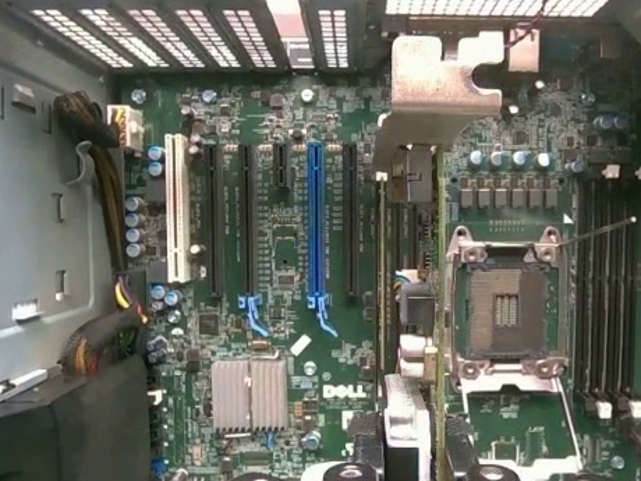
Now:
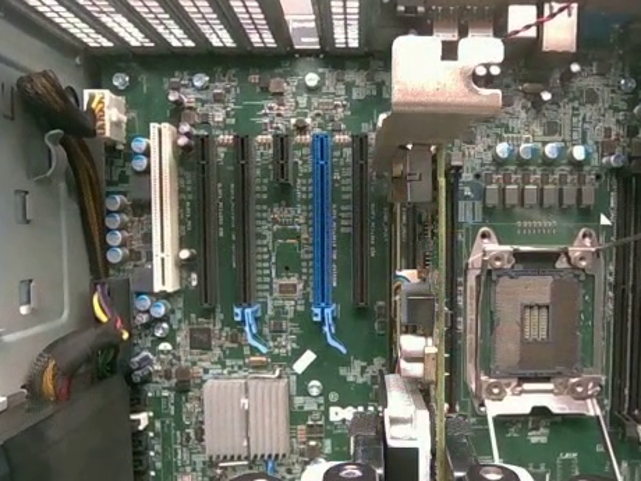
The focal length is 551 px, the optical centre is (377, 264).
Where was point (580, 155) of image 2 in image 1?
[545, 162]
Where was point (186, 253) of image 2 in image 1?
[196, 248]
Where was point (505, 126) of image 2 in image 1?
[478, 136]
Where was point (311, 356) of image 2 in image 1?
[306, 340]
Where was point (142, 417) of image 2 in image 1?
[157, 394]
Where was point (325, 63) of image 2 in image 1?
[319, 80]
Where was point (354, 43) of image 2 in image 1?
[344, 64]
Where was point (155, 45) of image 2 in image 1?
[169, 66]
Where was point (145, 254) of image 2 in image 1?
[160, 249]
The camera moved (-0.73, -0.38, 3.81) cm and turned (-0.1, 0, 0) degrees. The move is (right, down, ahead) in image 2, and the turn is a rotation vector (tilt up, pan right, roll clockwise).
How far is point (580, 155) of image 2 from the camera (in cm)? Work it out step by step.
Same point in image 1: (545, 162)
Lens distortion: small
Corrected for the turn = (545, 162) rotated by (0.1, 0, 0) degrees = (545, 161)
Shift in x = 545 - 580 = -35 px
Pixels from centre = 545 - 377 = 168 px
Depth = (focal length · move right - pixels from centre · move ahead) / shift = (551 · (-0.73) - 168 · 3.81) / (-35) = (-402.23 - 640.08) / (-35) = -1042.31 / (-35) = 29.8 cm
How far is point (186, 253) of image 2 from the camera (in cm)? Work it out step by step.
Same point in image 1: (196, 248)
Lens distortion: small
Corrected for the turn = (196, 248) rotated by (0.1, 0, 0) degrees = (196, 247)
Shift in x = 196 - 186 = 10 px
Pixels from centre = 196 - 377 = -181 px
Depth = (focal length · move right - pixels from centre · move ahead) / shift = (551 · (-0.73) - (-181) · 3.81) / 10 = (-402.23 - (-689.61)) / 10 = 287.38 / 10 = 28.7 cm
